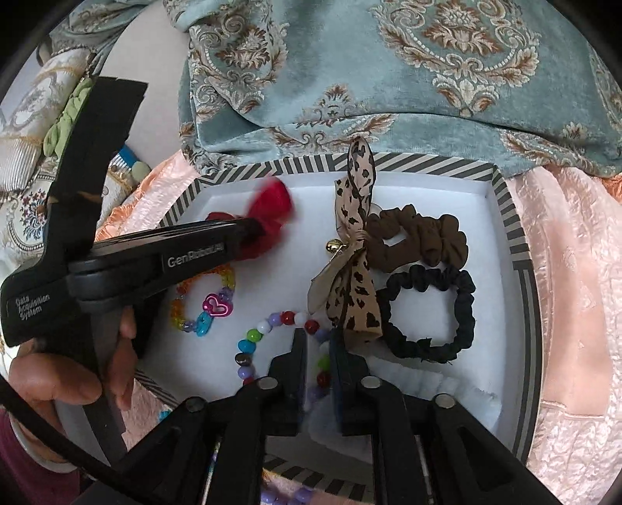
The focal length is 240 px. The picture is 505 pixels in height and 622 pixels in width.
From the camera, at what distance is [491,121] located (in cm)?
18.0

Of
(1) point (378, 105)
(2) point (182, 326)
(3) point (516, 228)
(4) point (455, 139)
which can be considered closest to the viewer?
(3) point (516, 228)

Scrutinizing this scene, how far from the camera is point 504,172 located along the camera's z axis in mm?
166

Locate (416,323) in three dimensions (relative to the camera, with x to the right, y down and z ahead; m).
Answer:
(0.062, 0.028, 0.132)

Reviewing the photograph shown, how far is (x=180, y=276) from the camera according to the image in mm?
84

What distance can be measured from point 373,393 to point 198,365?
14.1cm

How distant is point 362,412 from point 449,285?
0.103 m

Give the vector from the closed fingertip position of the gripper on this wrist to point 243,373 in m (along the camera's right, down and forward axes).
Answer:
(-0.046, 0.026, 0.011)

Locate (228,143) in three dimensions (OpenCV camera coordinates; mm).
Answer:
(-133, -208, 319)

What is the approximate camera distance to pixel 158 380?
15.9cm

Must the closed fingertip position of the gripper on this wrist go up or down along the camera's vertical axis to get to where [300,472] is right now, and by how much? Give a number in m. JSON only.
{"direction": "down", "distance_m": 0.057}

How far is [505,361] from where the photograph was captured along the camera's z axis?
98 mm

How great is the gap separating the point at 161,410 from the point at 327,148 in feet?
1.050

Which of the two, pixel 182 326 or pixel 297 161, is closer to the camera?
pixel 182 326

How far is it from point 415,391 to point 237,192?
0.879 feet

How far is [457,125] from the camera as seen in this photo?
0.655 ft

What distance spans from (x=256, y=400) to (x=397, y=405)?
4.4cm

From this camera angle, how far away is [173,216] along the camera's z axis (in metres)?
0.245

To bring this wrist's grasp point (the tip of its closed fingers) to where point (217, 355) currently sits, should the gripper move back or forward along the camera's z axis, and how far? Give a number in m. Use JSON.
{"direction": "forward", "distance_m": 0.029}

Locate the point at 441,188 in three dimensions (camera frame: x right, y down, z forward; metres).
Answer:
(0.112, -0.077, 0.179)

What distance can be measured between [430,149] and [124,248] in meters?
0.275

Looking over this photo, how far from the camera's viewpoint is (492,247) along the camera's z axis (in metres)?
0.139

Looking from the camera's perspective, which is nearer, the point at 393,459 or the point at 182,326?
the point at 393,459

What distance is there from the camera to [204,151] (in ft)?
1.103

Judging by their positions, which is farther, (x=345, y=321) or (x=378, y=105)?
(x=378, y=105)

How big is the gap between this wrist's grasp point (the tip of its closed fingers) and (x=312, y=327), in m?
0.017

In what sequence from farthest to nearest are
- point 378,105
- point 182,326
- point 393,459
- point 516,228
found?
point 378,105 → point 182,326 → point 516,228 → point 393,459
